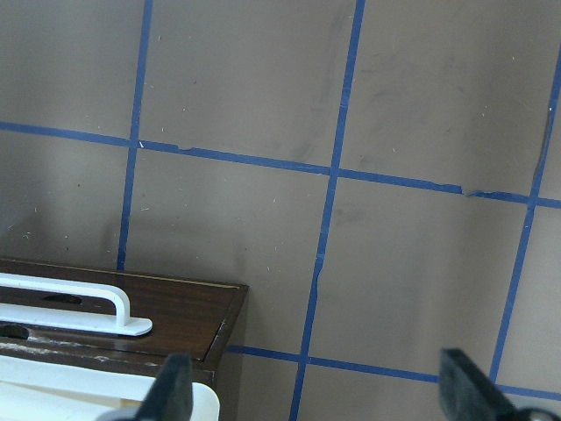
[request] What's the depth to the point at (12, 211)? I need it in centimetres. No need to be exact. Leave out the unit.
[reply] 51
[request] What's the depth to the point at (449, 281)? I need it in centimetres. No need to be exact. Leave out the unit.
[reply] 50
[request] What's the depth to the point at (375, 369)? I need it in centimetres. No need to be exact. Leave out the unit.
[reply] 52
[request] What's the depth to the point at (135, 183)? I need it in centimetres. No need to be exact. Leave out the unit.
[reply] 50
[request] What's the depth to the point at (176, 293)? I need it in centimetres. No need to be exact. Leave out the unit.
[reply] 46
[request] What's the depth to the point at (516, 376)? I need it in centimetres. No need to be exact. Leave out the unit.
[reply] 51
